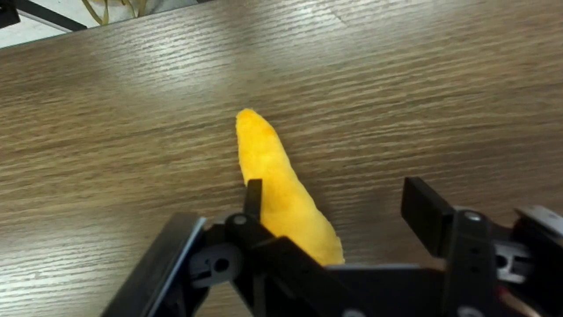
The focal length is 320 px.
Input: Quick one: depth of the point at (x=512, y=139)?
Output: 0.189 m.
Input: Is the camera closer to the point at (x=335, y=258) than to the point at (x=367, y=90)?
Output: Yes.
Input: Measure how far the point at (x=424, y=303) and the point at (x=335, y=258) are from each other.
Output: 0.079 m.
